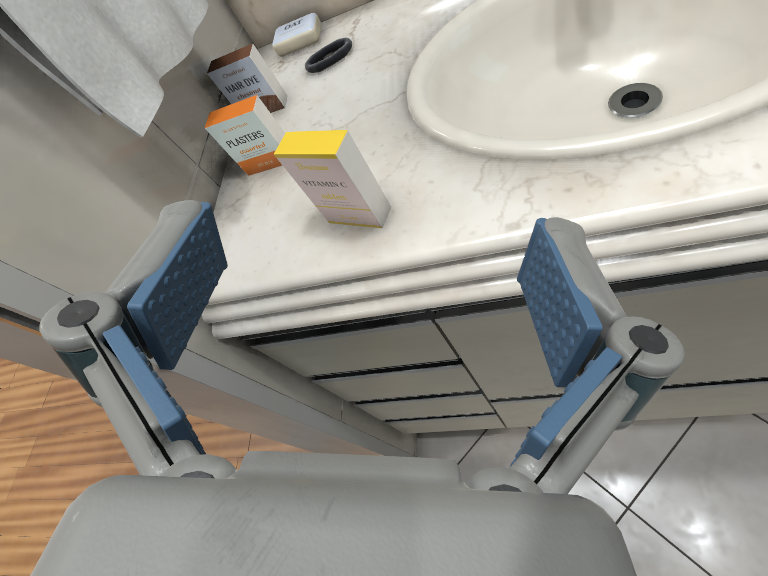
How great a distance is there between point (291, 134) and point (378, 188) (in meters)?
0.095

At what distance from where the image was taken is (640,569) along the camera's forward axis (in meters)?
0.911

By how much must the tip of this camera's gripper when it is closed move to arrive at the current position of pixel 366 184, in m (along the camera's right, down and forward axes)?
(-0.013, -0.083, 0.268)

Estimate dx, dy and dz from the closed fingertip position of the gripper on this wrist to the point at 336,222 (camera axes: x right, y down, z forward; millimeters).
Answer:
(-49, -57, 332)

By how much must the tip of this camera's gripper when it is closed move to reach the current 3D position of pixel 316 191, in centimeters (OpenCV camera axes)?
(-6.3, -8.0, 28.7)

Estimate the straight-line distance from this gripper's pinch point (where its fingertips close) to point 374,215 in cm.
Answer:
29.5

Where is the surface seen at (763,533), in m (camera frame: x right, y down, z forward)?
(0.772, 0.499, 0.868)

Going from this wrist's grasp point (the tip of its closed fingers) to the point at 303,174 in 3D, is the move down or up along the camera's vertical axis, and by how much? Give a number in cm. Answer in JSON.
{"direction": "up", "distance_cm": 9.2}

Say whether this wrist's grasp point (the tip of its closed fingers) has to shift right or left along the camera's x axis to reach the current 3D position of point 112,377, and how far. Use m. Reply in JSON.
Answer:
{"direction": "left", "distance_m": 0.049}

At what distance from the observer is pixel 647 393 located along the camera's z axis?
0.093 metres

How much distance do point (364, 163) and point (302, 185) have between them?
0.227ft

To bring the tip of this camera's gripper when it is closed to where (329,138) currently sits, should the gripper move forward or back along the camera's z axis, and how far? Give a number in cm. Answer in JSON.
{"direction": "forward", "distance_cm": 23.4}

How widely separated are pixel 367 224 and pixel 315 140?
0.105 m

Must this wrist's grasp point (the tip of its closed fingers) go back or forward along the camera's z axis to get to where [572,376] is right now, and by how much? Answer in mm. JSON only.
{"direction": "back", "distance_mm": 28}

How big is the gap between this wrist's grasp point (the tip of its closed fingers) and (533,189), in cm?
30.7

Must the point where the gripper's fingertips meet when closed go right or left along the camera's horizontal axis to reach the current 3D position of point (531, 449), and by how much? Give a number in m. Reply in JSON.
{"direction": "right", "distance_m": 0.030}

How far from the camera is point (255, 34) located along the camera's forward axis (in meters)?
0.722

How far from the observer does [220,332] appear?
0.524m

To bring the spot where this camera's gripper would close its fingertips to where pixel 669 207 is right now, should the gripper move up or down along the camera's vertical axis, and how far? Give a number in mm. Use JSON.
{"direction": "up", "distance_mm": 50}

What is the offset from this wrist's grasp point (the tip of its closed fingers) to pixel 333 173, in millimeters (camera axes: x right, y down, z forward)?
(-42, -88, 247)
